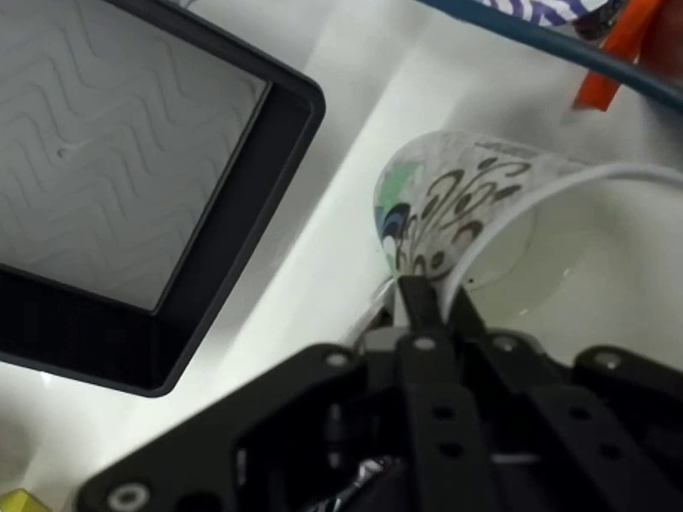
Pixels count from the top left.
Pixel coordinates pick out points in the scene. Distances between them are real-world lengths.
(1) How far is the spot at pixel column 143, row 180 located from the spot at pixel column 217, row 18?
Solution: approx. 8.1 cm
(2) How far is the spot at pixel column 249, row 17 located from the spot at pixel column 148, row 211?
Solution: approx. 10.3 cm
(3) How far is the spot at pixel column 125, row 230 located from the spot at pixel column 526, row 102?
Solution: approx. 21.6 cm
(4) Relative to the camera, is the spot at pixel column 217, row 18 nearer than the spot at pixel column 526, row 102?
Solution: yes
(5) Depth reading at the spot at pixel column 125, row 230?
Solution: approx. 30.2 cm
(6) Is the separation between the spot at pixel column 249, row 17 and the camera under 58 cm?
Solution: yes
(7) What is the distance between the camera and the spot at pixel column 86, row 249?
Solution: approx. 30.2 cm
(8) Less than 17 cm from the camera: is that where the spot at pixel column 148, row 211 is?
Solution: no
